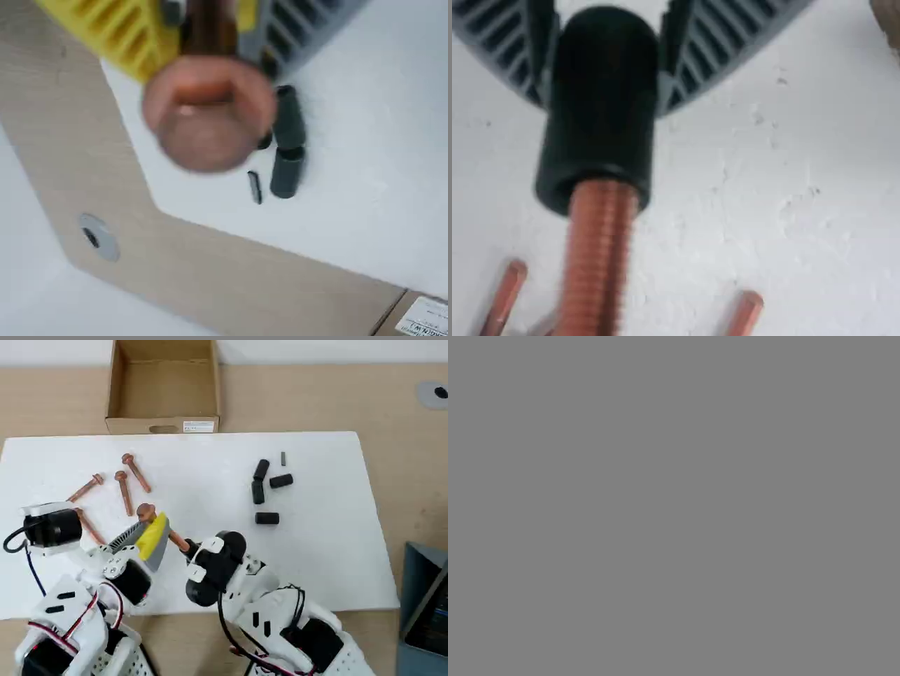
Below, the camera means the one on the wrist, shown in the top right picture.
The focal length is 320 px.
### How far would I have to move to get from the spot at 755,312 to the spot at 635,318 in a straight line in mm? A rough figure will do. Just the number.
79

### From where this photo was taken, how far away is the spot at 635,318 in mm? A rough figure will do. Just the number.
211

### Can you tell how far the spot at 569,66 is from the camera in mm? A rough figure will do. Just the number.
61

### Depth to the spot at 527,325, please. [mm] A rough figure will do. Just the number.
207

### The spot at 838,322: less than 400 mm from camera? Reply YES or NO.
YES

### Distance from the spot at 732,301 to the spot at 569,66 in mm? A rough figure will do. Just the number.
199

